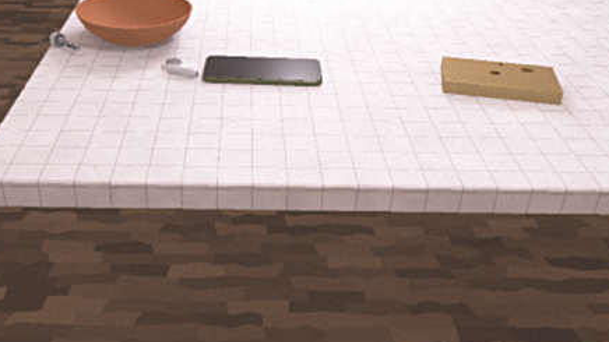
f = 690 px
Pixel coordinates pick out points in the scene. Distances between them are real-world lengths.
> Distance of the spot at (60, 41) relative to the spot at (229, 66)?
About 22.4 centimetres.
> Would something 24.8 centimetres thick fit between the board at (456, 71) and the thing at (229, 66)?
No.
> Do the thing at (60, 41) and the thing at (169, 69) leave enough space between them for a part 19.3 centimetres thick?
No.
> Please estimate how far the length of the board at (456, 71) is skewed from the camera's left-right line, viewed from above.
About 8°.
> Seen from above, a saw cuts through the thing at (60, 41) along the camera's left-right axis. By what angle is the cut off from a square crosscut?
About 57°.
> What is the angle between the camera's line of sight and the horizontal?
About 32°.
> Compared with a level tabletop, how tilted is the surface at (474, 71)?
About 0°.
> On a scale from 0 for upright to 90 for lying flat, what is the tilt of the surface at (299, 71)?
About 90°.
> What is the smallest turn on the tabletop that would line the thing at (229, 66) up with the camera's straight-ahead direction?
About 86°.
